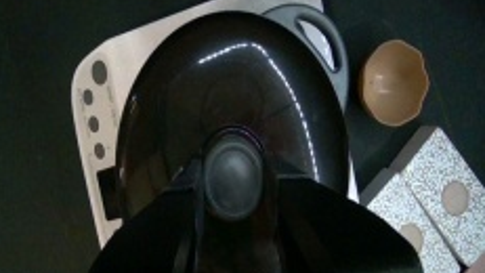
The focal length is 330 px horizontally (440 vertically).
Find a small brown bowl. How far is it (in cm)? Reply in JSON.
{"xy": [393, 80], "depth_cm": 24.0}
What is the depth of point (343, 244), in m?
0.078
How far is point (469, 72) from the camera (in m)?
0.246
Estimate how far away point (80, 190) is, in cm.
25.4
